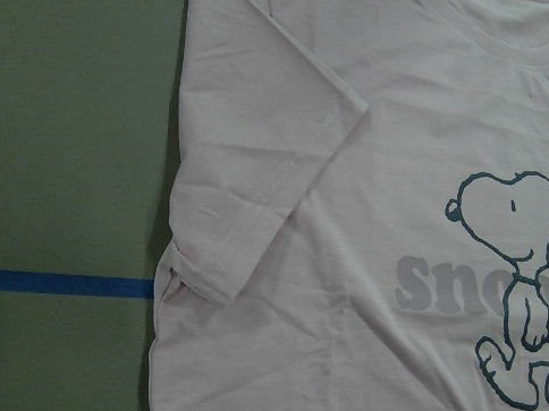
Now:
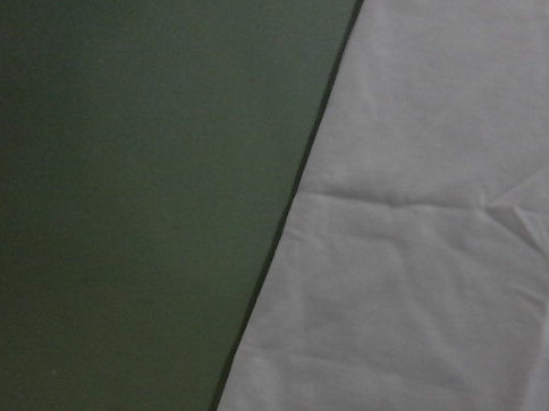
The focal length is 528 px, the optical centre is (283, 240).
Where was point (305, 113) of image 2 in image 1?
out of view
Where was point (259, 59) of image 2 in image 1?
out of view
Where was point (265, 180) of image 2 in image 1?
out of view
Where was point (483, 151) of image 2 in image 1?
out of view
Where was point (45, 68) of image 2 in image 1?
out of view
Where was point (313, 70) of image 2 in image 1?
out of view
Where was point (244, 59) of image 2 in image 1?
out of view
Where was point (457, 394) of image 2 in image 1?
out of view
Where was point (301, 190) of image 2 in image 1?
out of view
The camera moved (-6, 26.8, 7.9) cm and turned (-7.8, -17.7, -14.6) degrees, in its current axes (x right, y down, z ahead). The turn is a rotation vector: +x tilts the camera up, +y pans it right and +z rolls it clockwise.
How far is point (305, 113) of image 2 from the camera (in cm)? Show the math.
Same point in image 1: out of view, so can't triangulate
Depth ≈ 19.7 cm
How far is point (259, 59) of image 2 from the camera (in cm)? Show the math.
Same point in image 1: out of view, so can't triangulate
Depth ≈ 19.5 cm
